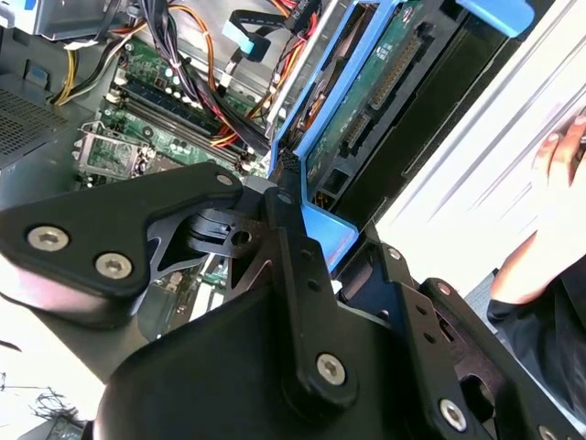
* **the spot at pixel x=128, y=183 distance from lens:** 87 mm
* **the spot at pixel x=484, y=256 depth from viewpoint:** 499 mm
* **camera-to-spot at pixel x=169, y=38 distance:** 283 mm
